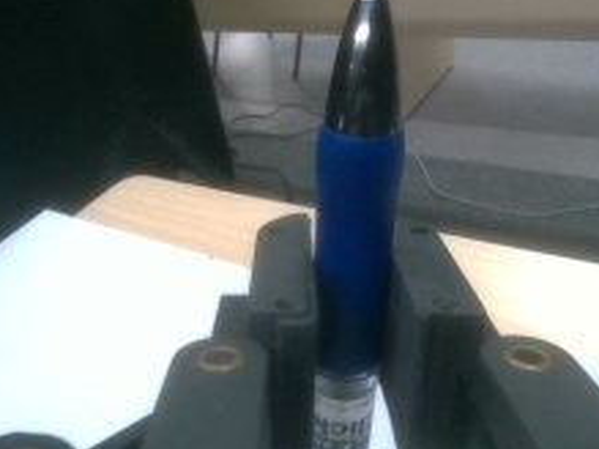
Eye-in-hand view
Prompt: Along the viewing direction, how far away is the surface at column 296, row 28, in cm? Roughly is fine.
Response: The surface at column 296, row 28 sits about 181 cm away.

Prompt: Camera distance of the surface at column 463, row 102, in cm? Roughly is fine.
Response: That's 198 cm.

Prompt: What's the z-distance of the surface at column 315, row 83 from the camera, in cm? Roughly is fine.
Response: Estimated at 230 cm.

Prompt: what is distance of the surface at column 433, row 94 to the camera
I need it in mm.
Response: Somewhere near 2059 mm.

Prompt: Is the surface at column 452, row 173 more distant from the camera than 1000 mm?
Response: Yes

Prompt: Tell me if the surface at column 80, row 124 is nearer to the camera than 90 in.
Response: Yes

